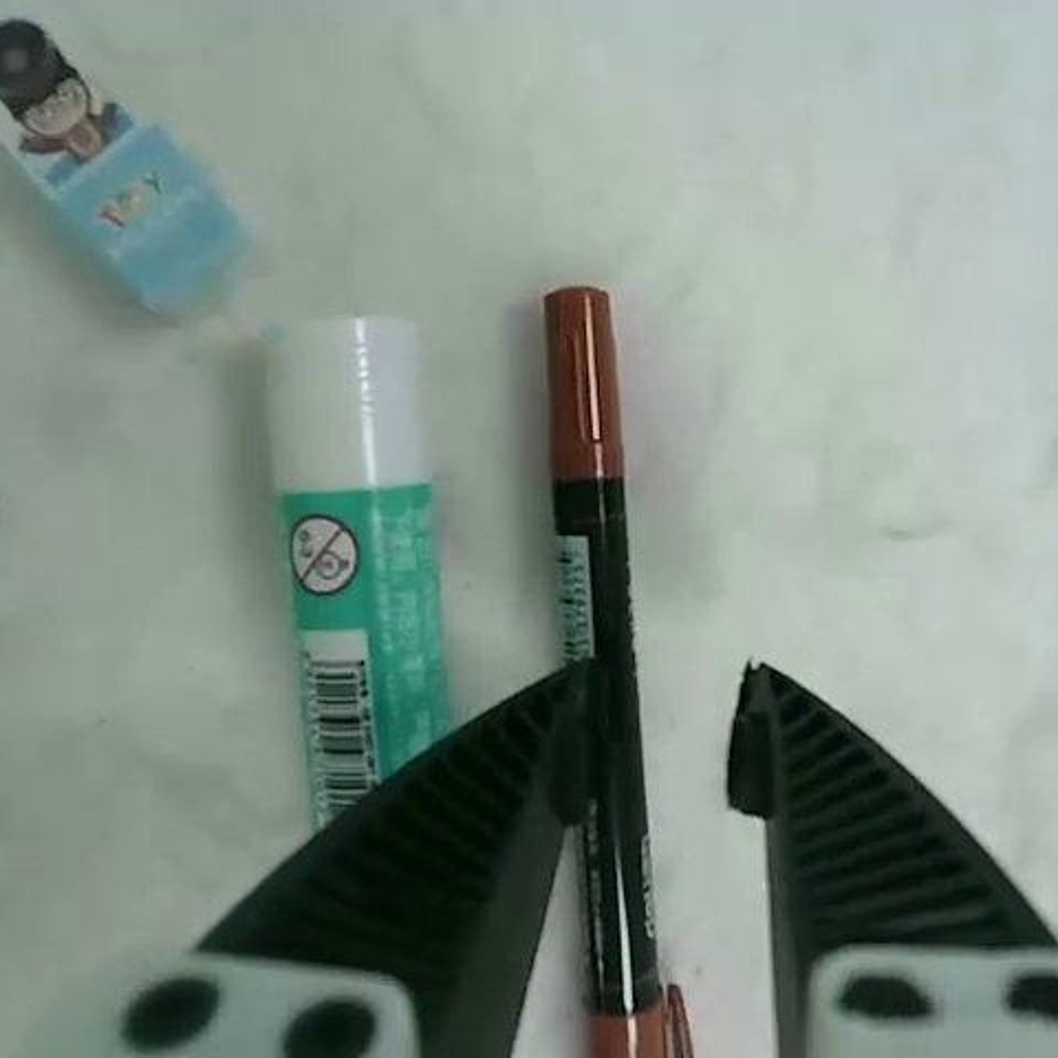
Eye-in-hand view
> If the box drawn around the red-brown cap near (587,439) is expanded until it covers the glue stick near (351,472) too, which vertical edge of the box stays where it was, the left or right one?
Right
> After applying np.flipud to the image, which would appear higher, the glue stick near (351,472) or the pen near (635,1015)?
The pen
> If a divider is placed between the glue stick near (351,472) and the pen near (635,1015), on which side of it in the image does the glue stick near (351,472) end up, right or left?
Left
